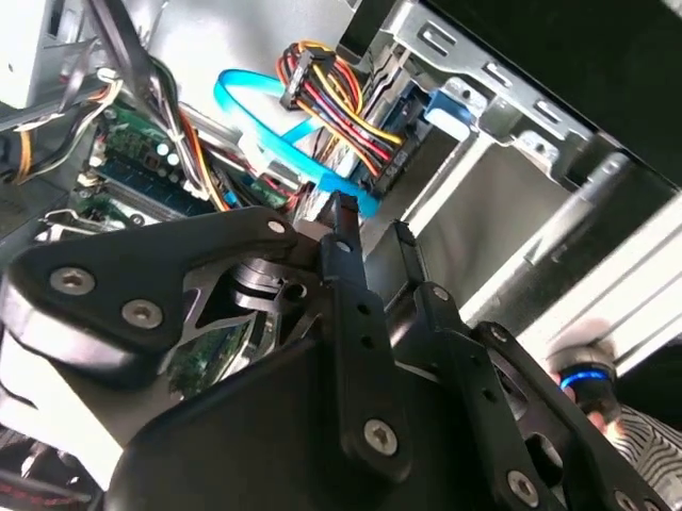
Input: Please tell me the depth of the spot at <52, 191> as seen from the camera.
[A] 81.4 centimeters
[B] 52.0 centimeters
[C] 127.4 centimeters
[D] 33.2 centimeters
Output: [D] 33.2 centimeters
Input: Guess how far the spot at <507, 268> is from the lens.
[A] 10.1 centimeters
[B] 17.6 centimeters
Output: [B] 17.6 centimeters
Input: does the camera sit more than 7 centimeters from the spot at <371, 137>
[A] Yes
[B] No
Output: [A] Yes
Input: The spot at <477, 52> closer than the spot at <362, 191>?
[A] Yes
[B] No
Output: [A] Yes
